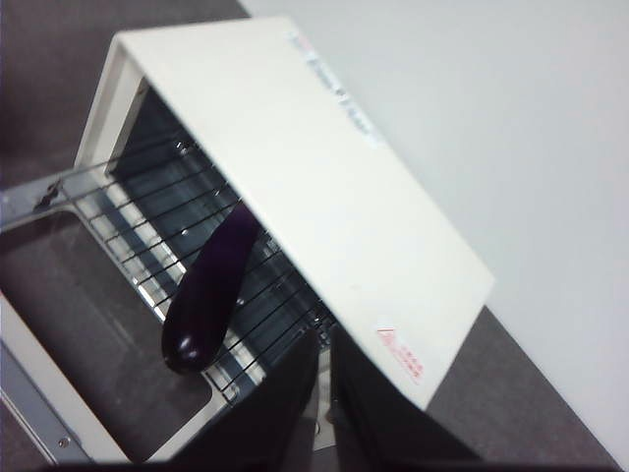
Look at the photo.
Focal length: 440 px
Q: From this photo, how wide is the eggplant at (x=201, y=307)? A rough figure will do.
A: About 5 cm.
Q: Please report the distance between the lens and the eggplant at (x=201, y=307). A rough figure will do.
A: Depth: 36 cm.
